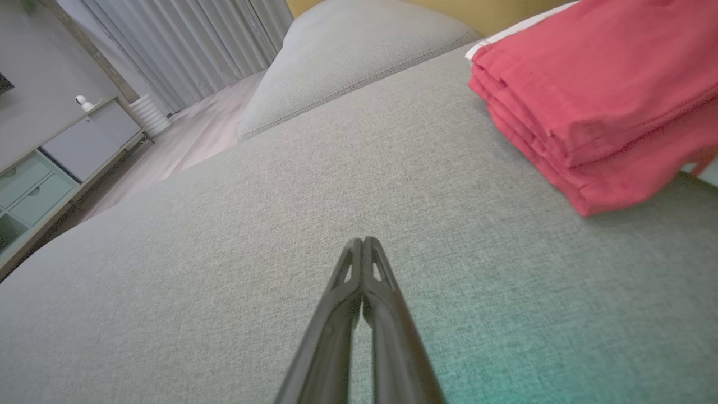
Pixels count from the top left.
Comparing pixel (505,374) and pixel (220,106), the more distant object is pixel (220,106).
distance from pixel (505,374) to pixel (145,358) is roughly 20.1 cm
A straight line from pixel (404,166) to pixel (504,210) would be 7.5 cm long.
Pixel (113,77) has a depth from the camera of 261.5 cm.
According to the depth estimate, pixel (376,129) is 24.3 cm from the camera.
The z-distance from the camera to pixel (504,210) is 14.4 cm.
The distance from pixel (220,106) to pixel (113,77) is 112.1 cm.
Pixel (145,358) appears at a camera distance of 16.7 cm.
